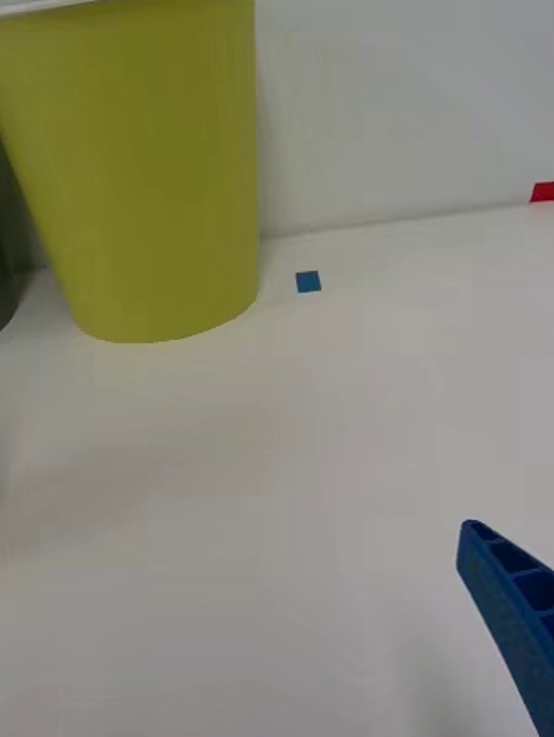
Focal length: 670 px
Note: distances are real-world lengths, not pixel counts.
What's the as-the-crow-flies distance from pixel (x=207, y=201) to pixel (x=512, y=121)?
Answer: 32.7 cm
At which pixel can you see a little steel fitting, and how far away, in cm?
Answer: I don't see the little steel fitting anywhere in the frame.
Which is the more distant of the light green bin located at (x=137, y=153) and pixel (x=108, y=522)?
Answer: The light green bin located at (x=137, y=153)
